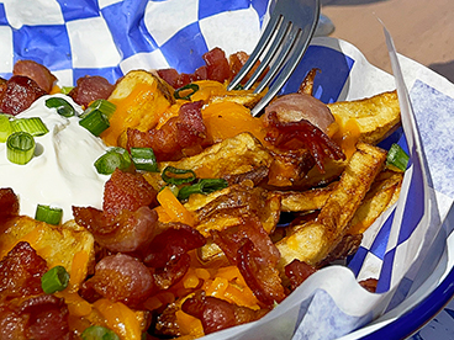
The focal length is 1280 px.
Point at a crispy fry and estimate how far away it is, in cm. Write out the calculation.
Position in the image: (334, 208)
Edge pixels: (286, 263), (380, 148)
Span in pixels = sqrt((380 - 286)^2 + (263 - 148)^2) = 149 px
Real span ≈ 4.1 cm
Depth = focal length * real span / span in pixels = 1280 * 4.1 / 149 = 35.2 cm
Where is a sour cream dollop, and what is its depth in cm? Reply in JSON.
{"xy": [52, 164], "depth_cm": 38.1}
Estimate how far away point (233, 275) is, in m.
0.341
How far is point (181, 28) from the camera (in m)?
0.525
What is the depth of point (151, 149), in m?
0.399
